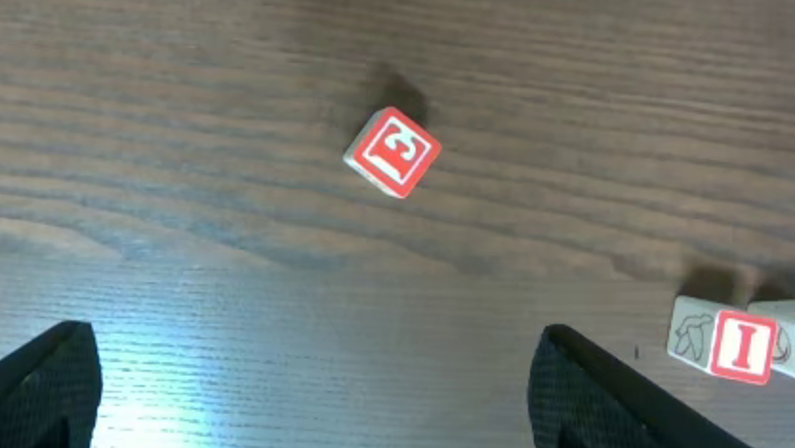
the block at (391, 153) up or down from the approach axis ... down
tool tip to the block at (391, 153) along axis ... 0.170 m
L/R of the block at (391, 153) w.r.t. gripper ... right
